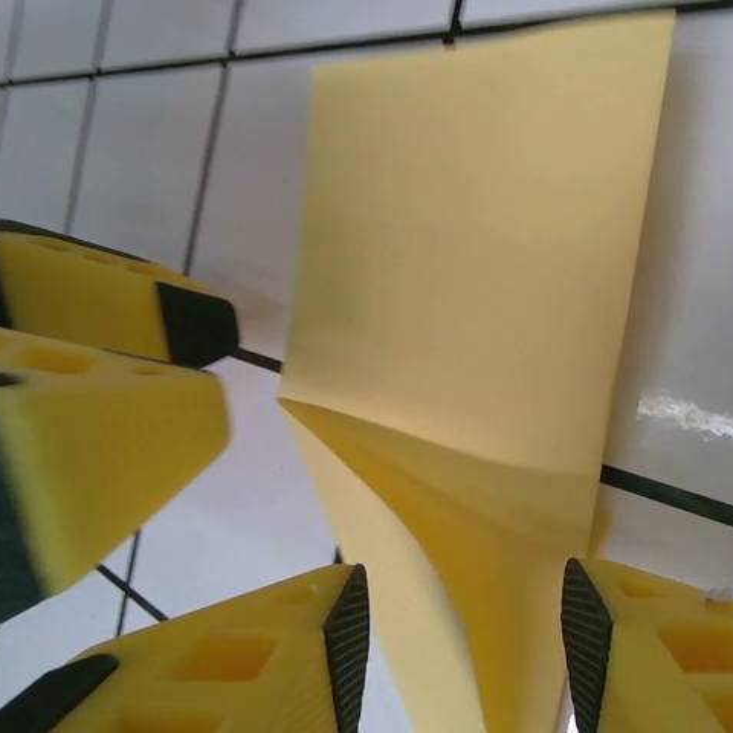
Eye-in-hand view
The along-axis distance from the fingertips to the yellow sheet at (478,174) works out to 85 millimetres.
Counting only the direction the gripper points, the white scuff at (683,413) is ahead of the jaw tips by 37 millimetres.
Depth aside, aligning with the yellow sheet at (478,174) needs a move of 4 millimetres to the right and 50 millimetres up.
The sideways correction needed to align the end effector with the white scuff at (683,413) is 44 millimetres to the right.
